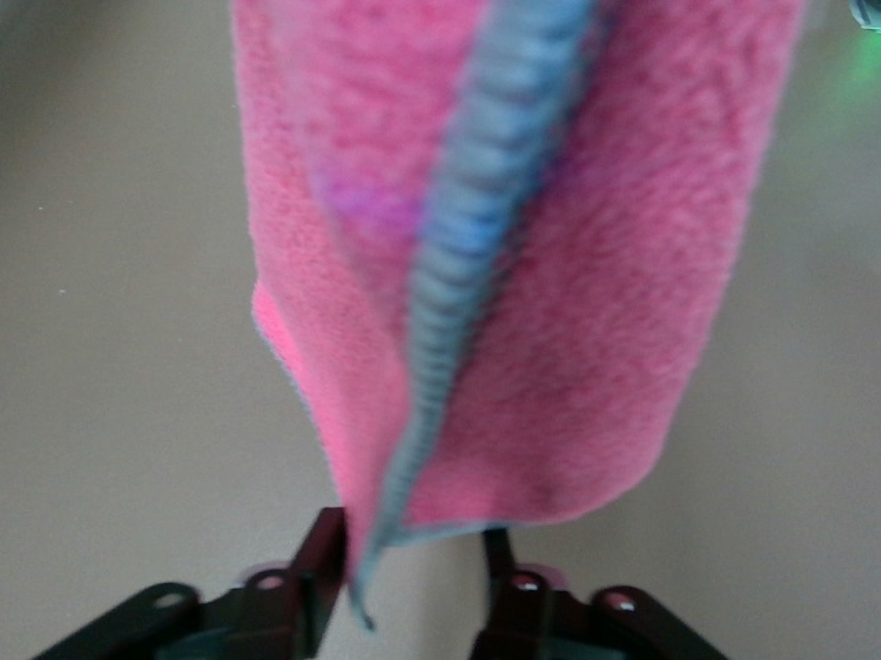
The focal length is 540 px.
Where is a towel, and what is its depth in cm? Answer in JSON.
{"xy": [567, 340], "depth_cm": 11.4}
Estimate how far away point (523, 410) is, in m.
0.125
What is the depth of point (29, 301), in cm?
39.5
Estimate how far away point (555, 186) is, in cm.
9.8
